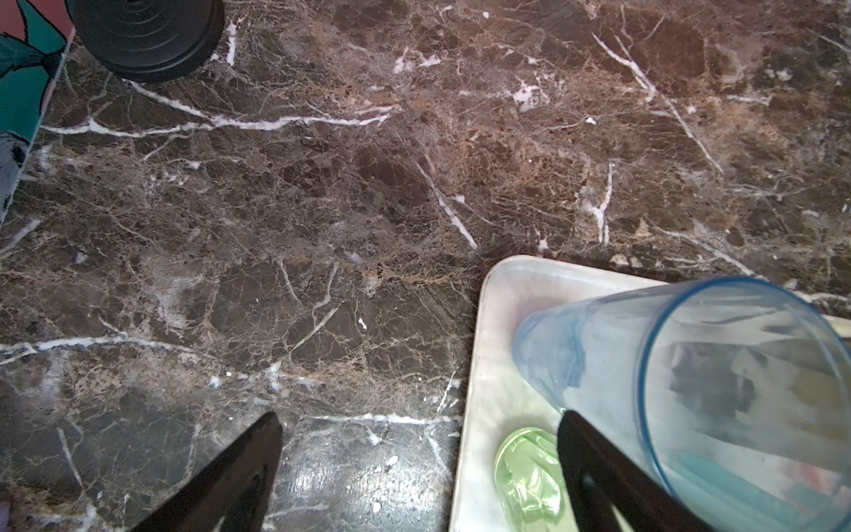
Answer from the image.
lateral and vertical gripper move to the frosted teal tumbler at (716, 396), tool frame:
Right: 14.5 centimeters and down: 3.4 centimeters.
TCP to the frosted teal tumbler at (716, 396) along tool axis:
3.9 centimeters.
